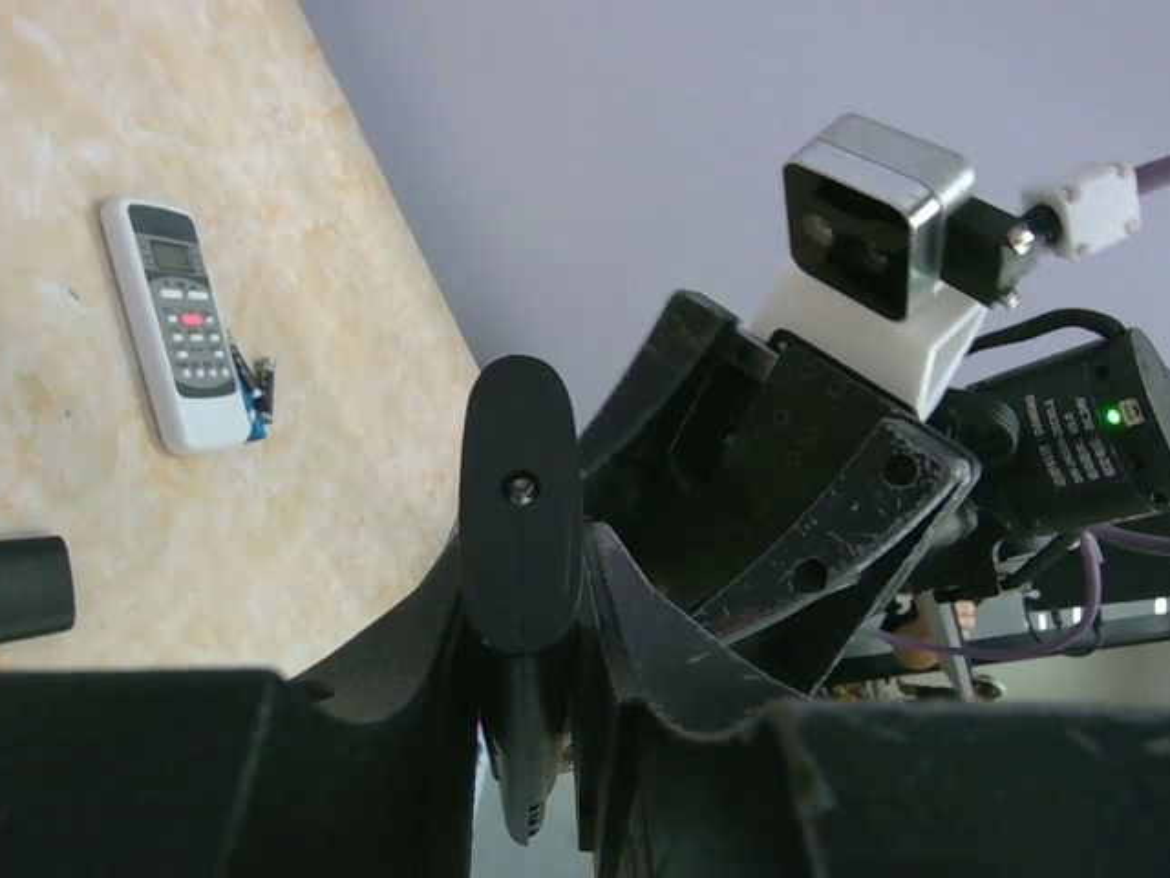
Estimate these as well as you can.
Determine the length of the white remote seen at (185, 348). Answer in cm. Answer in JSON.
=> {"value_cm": 13.2}
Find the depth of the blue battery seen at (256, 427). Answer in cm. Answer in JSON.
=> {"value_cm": 45.3}
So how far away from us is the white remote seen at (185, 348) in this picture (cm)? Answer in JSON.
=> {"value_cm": 40.5}
